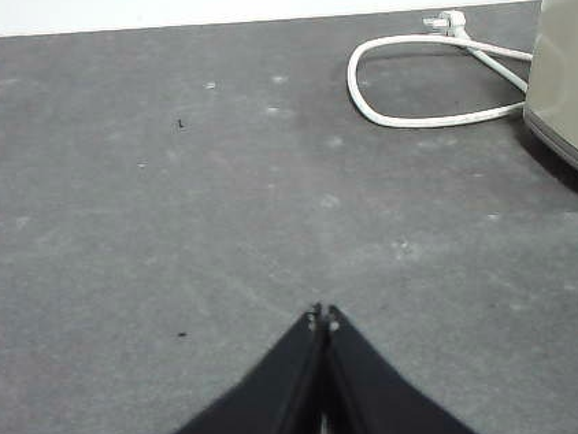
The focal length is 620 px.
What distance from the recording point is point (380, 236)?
37.0cm

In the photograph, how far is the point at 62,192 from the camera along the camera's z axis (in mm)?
427

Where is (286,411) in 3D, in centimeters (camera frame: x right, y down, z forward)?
(0.0, 2.7, 8.8)

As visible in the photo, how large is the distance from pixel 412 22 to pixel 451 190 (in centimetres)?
39.0

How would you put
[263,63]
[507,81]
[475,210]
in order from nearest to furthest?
1. [475,210]
2. [507,81]
3. [263,63]

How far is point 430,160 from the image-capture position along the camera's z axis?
0.443 meters

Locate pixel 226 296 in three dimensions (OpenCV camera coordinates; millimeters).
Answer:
(-33, 42, 331)

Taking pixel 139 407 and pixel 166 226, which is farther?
pixel 166 226

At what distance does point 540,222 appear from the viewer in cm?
37.3

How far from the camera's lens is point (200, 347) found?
0.988 feet

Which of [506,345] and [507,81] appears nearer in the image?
[506,345]

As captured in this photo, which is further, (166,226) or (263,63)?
(263,63)

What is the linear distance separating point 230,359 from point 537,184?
24.3 centimetres

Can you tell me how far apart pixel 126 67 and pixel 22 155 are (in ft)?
0.621

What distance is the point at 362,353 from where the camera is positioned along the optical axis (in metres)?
0.106

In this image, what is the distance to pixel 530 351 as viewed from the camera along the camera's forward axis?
0.946ft

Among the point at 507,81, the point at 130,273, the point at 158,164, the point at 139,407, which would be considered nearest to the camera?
the point at 139,407

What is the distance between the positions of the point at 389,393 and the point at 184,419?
19.4 centimetres

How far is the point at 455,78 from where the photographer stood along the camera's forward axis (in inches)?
22.75

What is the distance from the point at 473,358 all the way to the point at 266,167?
0.701 ft

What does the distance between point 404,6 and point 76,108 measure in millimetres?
444

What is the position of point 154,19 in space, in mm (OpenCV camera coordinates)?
(-159, -234, 742)

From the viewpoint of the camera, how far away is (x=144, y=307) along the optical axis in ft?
1.072
